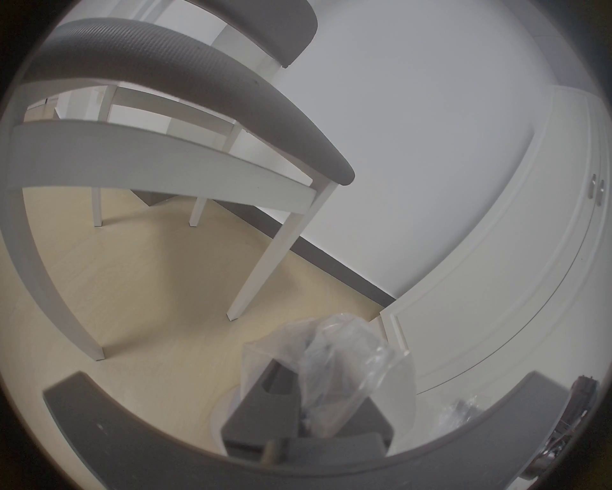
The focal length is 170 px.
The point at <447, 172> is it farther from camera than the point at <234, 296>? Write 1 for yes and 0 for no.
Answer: 1
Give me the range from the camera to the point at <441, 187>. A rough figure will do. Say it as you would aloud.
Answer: sixty centimetres
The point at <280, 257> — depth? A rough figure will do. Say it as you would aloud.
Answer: thirty centimetres
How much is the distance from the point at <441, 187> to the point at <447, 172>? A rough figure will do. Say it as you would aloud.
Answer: eight centimetres
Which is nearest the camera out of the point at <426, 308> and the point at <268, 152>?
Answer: the point at <426, 308>
